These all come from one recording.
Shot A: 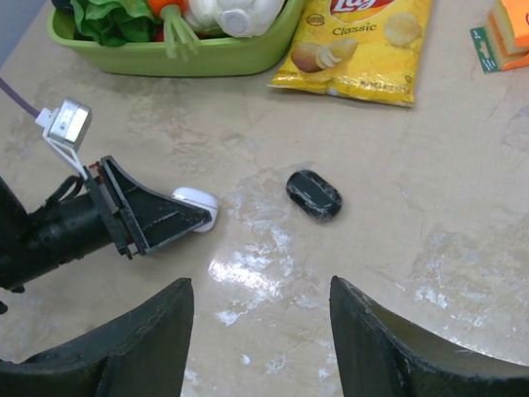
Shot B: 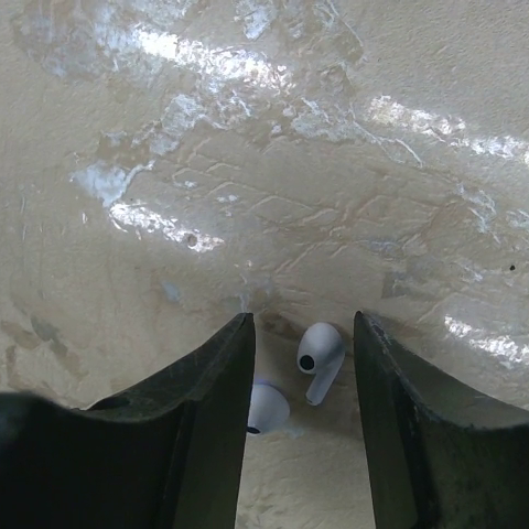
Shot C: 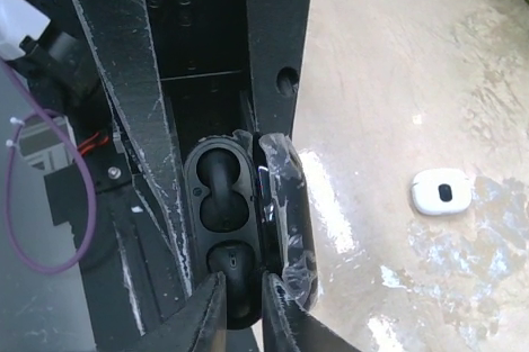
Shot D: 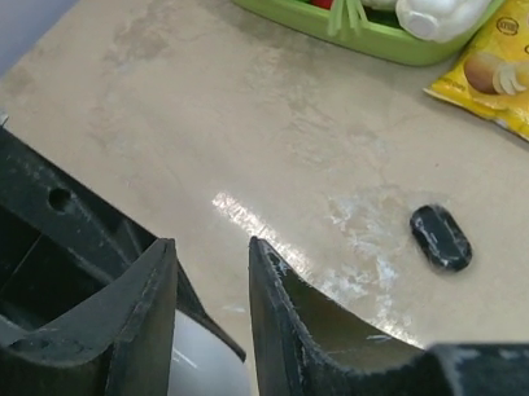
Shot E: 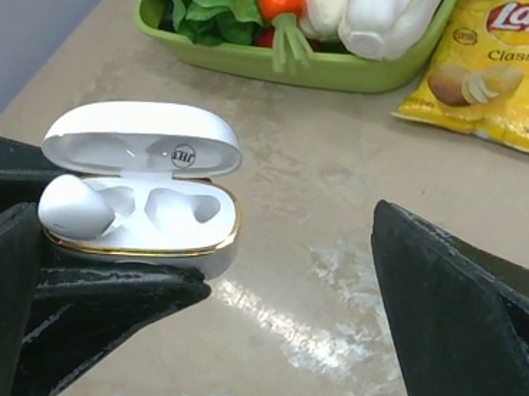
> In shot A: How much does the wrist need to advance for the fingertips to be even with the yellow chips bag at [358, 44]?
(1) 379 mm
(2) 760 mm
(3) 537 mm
(1)
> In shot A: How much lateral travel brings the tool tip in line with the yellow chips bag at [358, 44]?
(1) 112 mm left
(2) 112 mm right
(2)
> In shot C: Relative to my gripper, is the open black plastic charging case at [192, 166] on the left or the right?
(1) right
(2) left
(2)
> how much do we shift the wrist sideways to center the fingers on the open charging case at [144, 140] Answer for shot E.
16 mm left
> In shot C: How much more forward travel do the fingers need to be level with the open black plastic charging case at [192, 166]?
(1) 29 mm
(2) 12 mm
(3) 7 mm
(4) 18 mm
(1)
